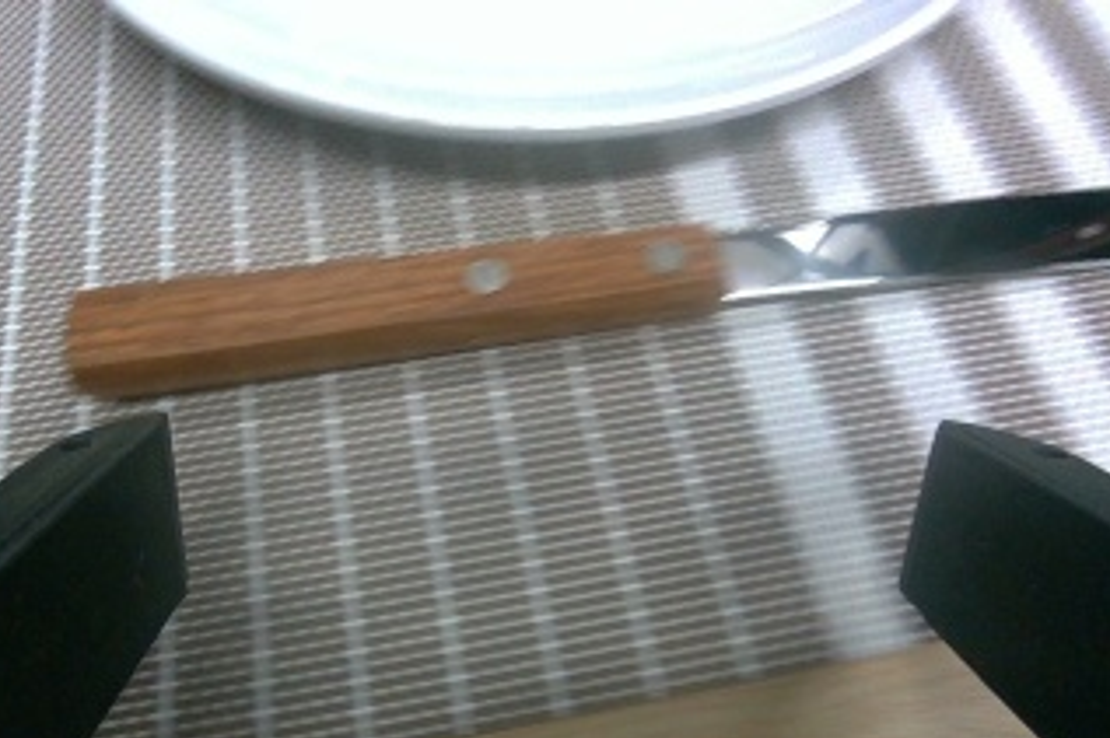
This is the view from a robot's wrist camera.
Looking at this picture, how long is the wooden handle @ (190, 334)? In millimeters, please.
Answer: I'd say 97 millimeters.
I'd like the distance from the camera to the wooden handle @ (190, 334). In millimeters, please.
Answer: 110 millimeters.
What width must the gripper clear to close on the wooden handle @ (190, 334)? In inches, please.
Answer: Somewhere near 0.6 inches.
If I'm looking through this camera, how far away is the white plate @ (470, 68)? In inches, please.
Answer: Roughly 5.3 inches from the viewpoint.
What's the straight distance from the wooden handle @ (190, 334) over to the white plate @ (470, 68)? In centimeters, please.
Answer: Approximately 6.8 centimeters.
